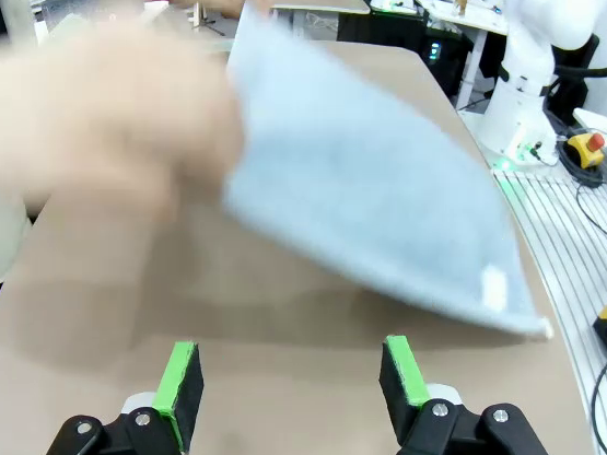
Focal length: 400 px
Pixel (x=444, y=43) has a depth from the camera of 2252 mm.
From the camera's viewpoint, the closer of pixel (x=160, y=316) and pixel (x=230, y=256) is pixel (x=160, y=316).
The distance between the lens and pixel (x=582, y=14) is 496 mm.
The segment joining pixel (x=592, y=443) and pixel (x=160, y=316) has a length of 422 mm.
Between pixel (x=32, y=439) and pixel (x=393, y=311), the one lying at greater depth is pixel (x=393, y=311).
